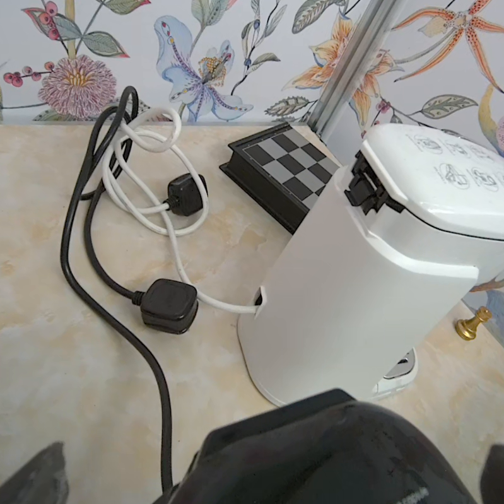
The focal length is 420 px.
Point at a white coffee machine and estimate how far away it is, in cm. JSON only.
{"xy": [365, 270], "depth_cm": 29.0}
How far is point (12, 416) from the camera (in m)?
0.289
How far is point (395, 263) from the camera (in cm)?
27.9
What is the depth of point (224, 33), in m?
0.600
